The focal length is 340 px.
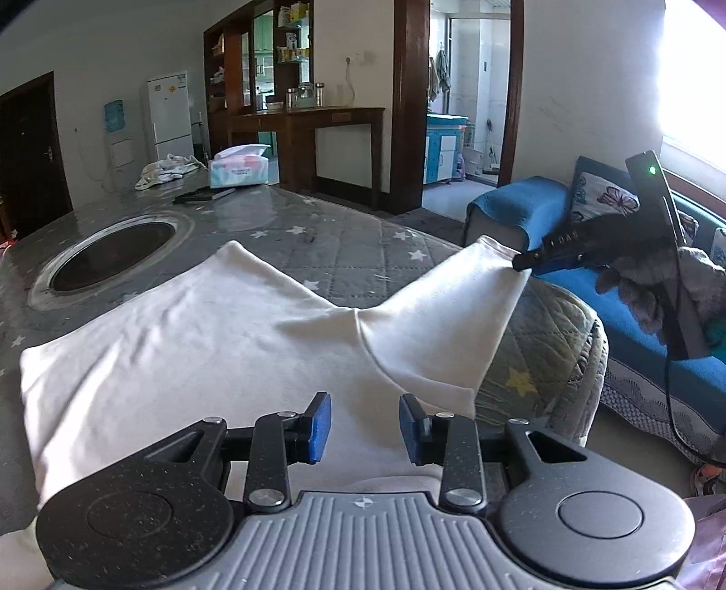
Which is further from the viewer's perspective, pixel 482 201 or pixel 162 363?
pixel 482 201

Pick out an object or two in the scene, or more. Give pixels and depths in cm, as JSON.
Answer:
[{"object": "white cotton garment", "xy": [204, 345], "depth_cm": 24.0}, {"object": "grey star-quilted table", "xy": [345, 254], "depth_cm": 37.1}]

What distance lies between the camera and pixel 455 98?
317.4 cm

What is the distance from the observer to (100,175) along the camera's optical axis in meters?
2.839

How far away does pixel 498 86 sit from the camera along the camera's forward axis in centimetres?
301.6

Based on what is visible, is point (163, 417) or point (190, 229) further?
point (190, 229)

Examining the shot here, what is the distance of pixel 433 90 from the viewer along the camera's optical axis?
111.85 inches

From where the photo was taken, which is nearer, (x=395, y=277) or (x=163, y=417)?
(x=163, y=417)

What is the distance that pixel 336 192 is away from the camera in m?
2.619

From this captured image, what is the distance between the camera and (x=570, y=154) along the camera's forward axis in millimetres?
1277

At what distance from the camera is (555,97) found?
1.187 m

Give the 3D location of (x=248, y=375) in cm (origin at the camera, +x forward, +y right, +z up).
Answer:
(21.7, -7.9, -3.8)

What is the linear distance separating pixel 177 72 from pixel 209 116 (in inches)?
34.98

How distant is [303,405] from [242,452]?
4.37 inches

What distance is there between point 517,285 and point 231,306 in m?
0.274

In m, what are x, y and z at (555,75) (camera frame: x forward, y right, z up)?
(1.121, 0.923, 1.186)

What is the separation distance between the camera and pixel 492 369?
0.750 ft

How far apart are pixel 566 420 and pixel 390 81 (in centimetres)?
226.9
